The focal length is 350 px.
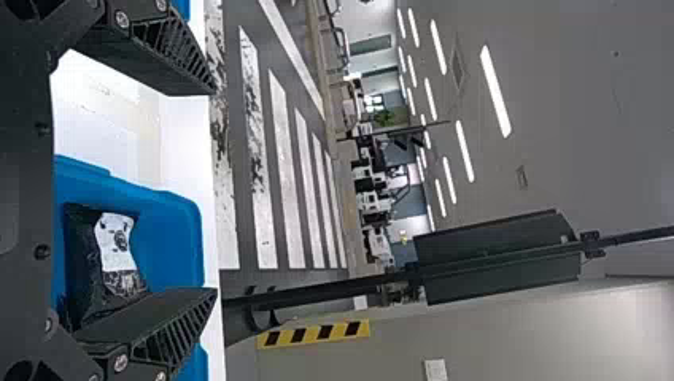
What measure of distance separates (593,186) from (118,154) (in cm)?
336.5

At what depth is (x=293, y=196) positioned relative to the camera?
398.7 centimetres

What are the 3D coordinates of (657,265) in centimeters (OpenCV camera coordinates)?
(206.4, 50.6, 224.7)

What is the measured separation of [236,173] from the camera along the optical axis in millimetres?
2593

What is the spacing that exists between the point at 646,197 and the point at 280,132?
326.0 cm

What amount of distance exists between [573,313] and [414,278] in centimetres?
123.0

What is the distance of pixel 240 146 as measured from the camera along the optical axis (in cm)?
277.1

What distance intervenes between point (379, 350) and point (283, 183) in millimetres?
2035

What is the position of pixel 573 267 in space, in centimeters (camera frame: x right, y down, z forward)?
(105.8, 36.2, 157.0)

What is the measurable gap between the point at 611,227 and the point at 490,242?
5.769 feet

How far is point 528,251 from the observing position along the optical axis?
151.8 cm

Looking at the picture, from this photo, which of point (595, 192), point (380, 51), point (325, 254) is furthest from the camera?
point (380, 51)

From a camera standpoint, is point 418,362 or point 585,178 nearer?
point 418,362

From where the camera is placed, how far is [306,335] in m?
2.357

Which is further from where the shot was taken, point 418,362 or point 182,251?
point 418,362

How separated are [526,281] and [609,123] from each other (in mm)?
1703

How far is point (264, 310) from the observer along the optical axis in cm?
249.7

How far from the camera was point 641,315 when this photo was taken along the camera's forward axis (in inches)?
79.08

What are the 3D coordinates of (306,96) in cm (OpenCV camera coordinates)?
(-61.0, -155.9, 578.4)

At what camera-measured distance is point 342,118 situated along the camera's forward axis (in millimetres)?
8132

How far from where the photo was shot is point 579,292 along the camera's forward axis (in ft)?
6.968

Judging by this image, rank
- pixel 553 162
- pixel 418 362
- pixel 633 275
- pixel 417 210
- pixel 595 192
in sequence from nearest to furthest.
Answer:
pixel 418 362, pixel 633 275, pixel 595 192, pixel 553 162, pixel 417 210
